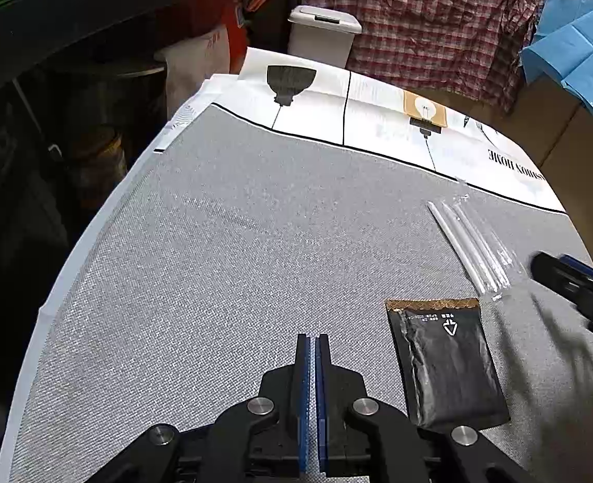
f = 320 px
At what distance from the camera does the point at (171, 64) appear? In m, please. about 0.359 m
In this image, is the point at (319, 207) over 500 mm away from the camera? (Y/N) N
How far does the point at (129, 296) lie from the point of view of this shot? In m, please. about 0.143 m
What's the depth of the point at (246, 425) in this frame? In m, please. about 0.068 m
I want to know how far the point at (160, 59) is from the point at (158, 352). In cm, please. about 38.2 cm
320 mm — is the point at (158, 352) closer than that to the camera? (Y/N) Y
